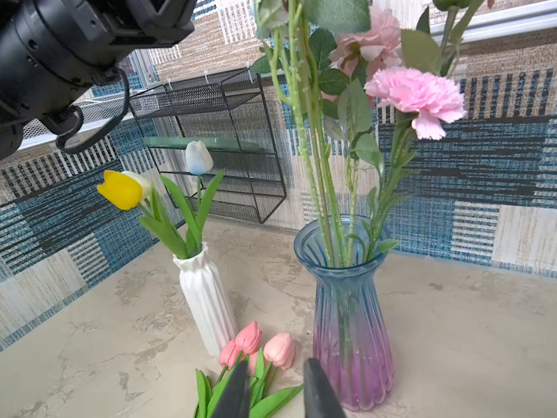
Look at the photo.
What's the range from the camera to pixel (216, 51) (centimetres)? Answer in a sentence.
In this image, the depth of pixel (216, 51) is roughly 69.8 cm.
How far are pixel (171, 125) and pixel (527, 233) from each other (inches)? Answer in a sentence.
The distance from pixel (171, 125) to pixel (527, 233) is 35.1 in.
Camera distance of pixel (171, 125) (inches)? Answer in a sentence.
Pixel (171, 125) sits 34.6 in from the camera.
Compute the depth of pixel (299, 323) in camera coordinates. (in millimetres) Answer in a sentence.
Pixel (299, 323) sits 515 mm from the camera.
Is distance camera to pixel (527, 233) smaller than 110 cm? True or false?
true
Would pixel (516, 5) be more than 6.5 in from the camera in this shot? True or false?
true
